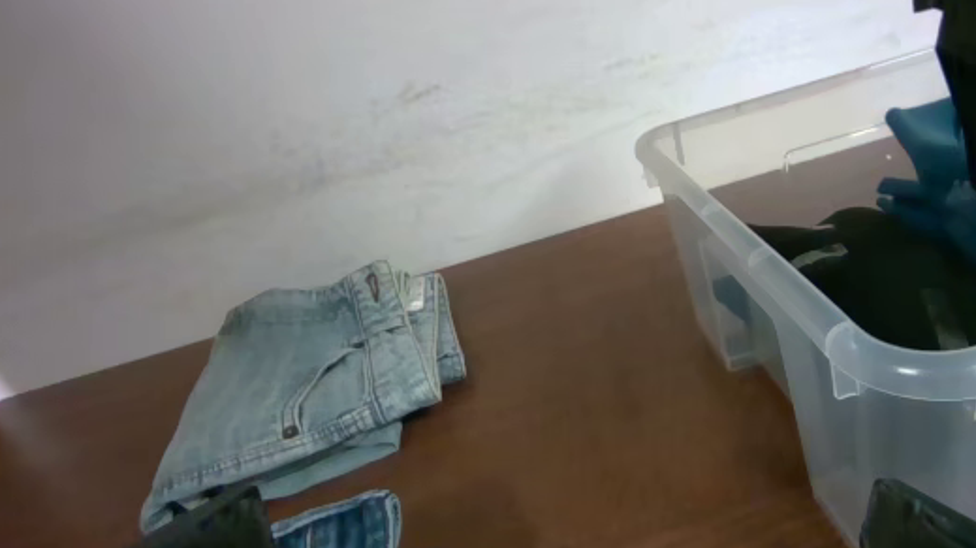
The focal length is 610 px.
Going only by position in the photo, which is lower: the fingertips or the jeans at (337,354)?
The fingertips are lower in the photo.
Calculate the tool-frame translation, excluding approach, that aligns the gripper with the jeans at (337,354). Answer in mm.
The alignment correction needed for the jeans at (337,354) in the gripper frame is 182 mm to the left and 175 mm down.
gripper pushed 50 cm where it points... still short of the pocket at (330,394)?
No.
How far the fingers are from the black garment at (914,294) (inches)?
Roughly 10.3 in.
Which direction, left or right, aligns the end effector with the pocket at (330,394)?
Left, as far as I can tell.
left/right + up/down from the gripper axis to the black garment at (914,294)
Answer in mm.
The gripper should go 167 mm to the right and 55 mm down.
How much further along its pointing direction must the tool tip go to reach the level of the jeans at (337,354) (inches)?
Around 13.2 in forward.
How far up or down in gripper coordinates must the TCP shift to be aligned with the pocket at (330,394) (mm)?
The TCP, moving up or down in the end effector's frame to center on the pocket at (330,394), needs to go 170 mm down.
